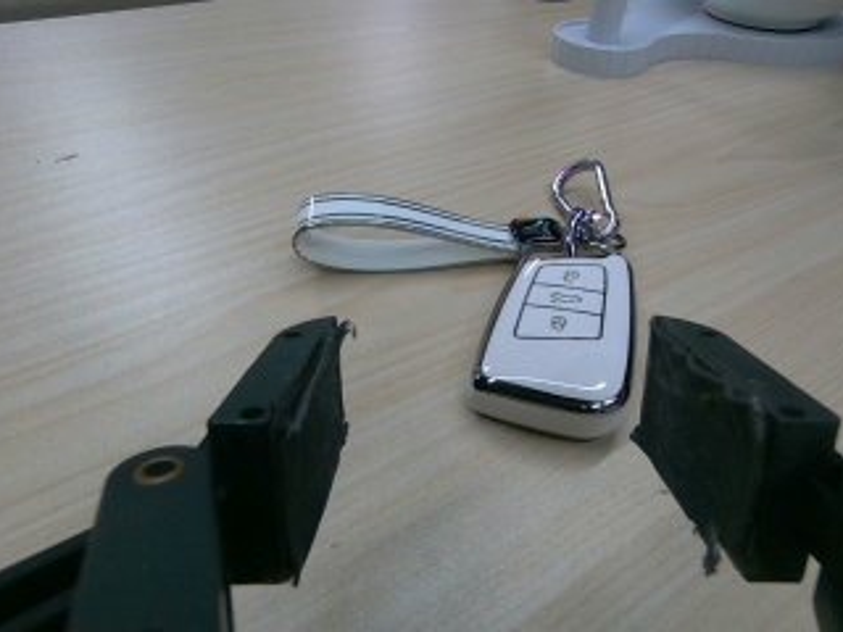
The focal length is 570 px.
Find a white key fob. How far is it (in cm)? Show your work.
Pixel: (554, 364)
Opposite edges: (490, 322), (631, 355)
Span in pixels = sqrt((631 - 490)^2 + (355 - 322)^2) = 145 px
Physical span ≈ 3.8 cm
Depth = focal length * physical span / span in pixels = 570 * 3.8 / 145 = 14.9 cm
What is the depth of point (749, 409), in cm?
7.1
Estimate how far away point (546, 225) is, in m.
0.195
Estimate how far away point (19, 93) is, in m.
0.278
